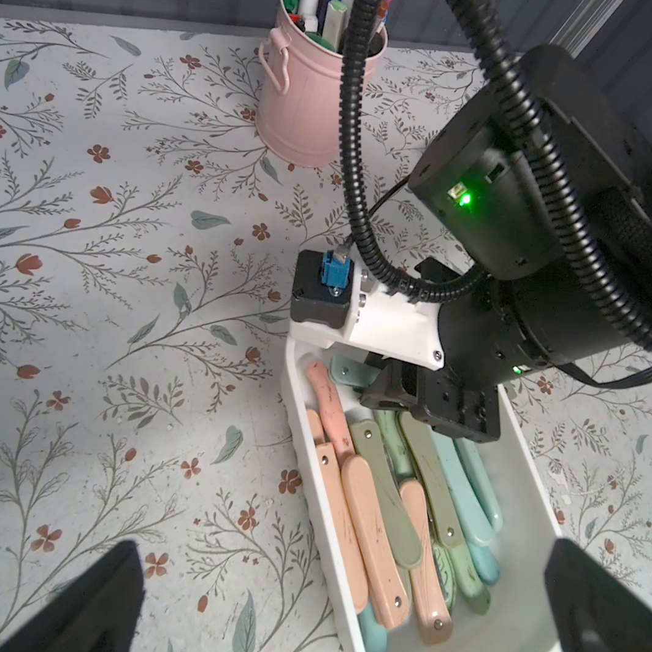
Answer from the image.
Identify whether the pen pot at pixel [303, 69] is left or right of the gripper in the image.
Left
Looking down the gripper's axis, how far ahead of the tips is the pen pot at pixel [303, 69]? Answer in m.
Approximately 0.323 m
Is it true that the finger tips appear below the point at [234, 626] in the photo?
No
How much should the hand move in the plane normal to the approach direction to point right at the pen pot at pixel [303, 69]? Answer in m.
Left 0.031 m and up 0.111 m
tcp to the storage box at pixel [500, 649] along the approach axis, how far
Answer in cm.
Approximately 8.3 cm
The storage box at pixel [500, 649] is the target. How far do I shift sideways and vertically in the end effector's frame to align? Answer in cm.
Right 9.9 cm and down 20.0 cm
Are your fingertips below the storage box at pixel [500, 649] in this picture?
No
